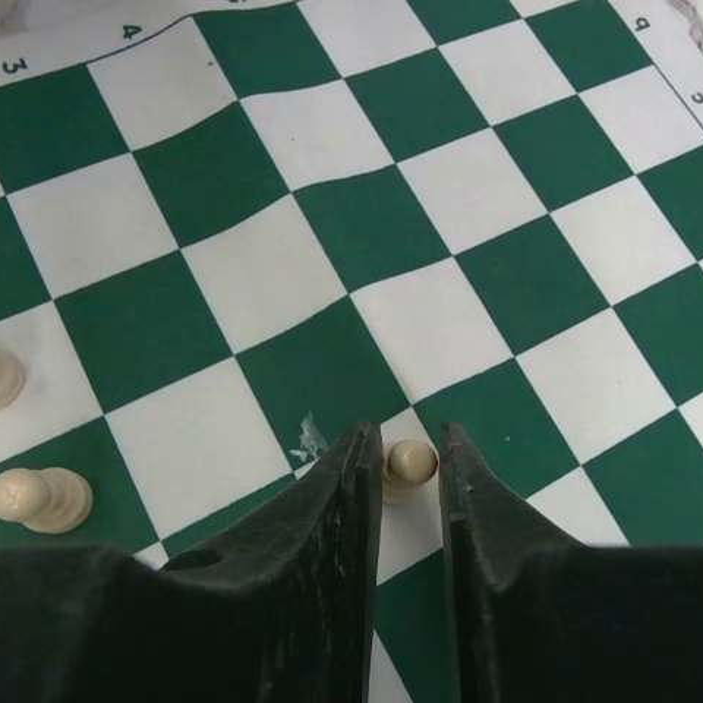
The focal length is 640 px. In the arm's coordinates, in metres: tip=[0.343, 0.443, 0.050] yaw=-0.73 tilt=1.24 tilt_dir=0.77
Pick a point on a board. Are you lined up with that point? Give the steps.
Board: pixel (312, 216)
Spot straight below the gripper: (408, 435)
Gap right in the picture: about -0.026 m
Gap up in the picture: about 0.072 m
Picture right, in the arm's axes = (cos(yaw), sin(yaw)) = (cos(-0.73), sin(-0.73)) = (0.745, -0.667)
Picture up, in the arm's axes = (-sin(yaw), cos(yaw)) = (0.667, 0.745)
Move = gap right * picture right + gap up * picture up = -0.026 * (0.745, -0.667) + 0.072 * (0.667, 0.745) = (0.029, 0.071) m
New position = tip + move = (0.343, 0.443) + (0.029, 0.071) = (0.372, 0.514) m
Length of the move = sqrt(0.029^2 + 0.071^2) = 0.077 m
Lined up (within 0.02 m)? 0.077 >= 0.02, so no
